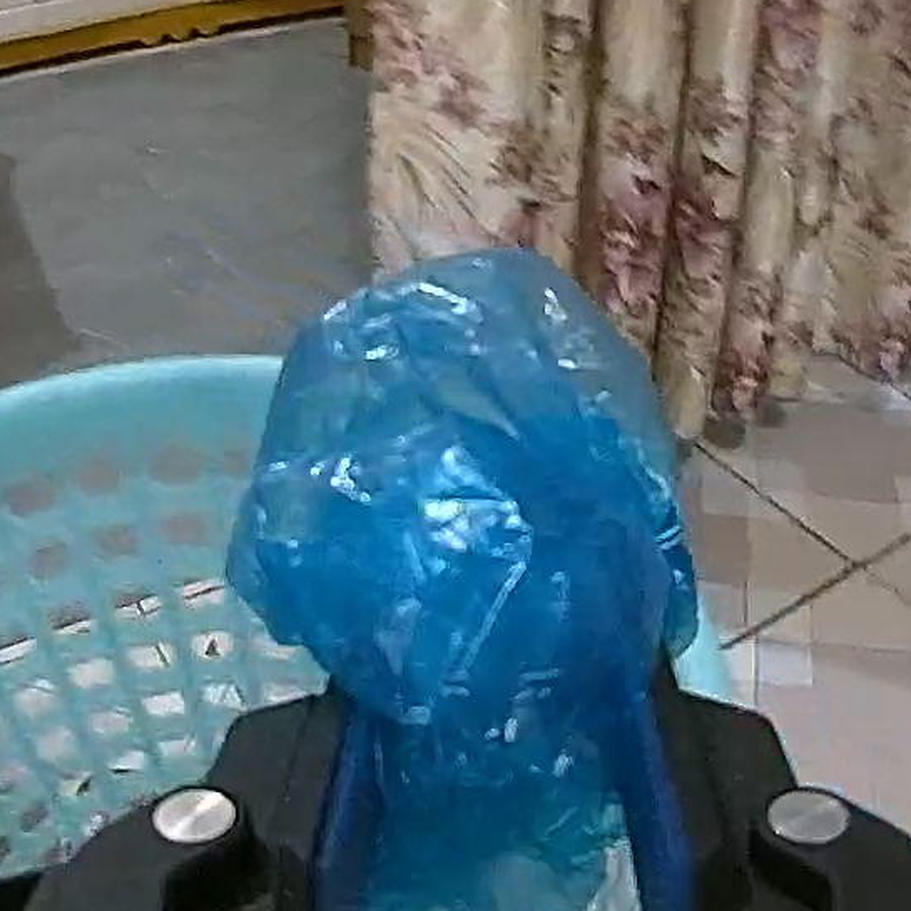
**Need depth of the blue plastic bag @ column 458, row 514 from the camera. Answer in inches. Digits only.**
3.7

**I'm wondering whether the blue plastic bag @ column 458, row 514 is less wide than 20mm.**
No

